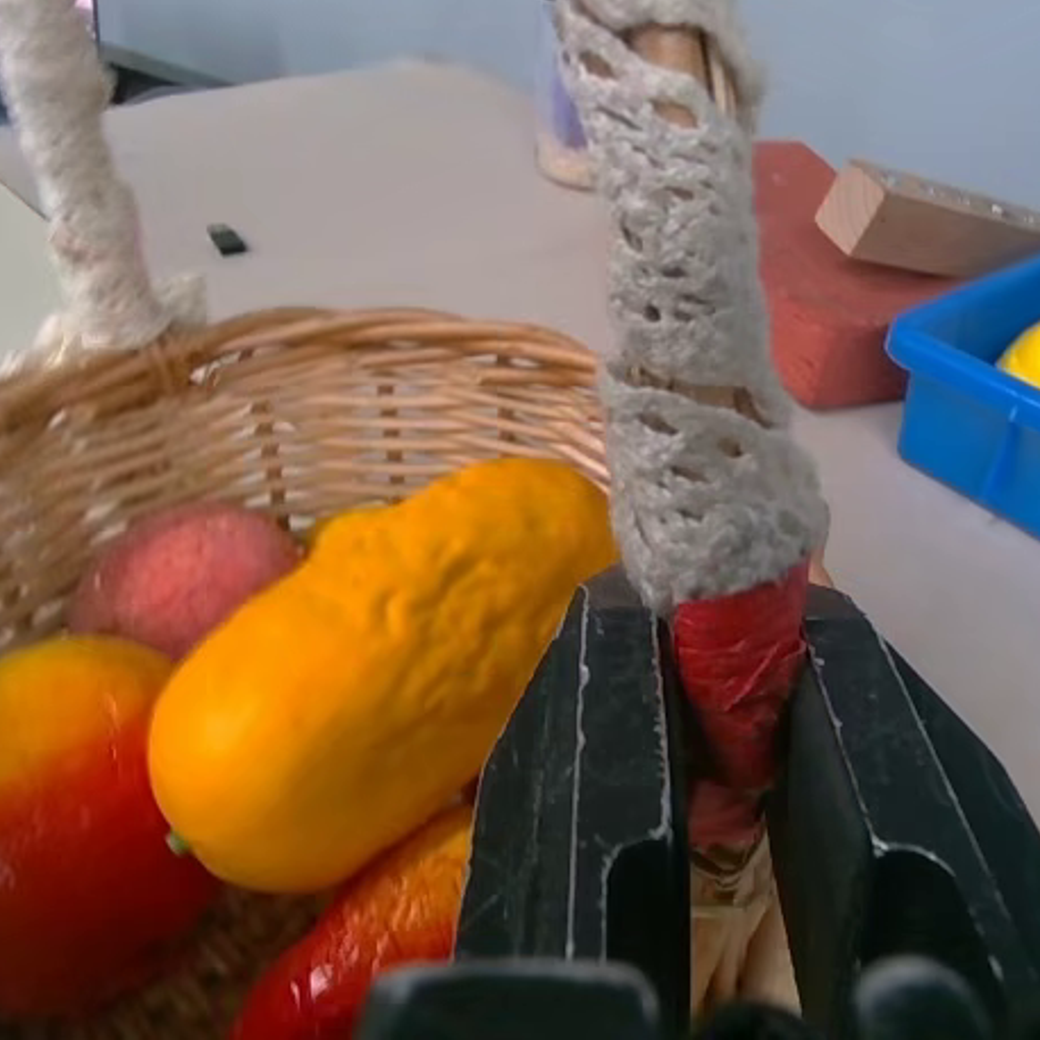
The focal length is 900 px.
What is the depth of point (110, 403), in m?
0.20
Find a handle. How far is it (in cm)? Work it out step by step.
Position in the image: (739, 655)
Opposite edges: (615, 479), (800, 448)
Size in the image = √((800 - 615)² + (479 - 448)²) = 188 px
Real size ≈ 1.5 cm
Depth = focal length × real size / size in the image = 900 × 1.5 / 188 = 7.2 cm
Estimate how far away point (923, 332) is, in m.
0.34
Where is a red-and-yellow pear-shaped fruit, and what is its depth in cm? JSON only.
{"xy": [19, 825], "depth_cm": 14.6}
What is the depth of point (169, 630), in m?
0.19
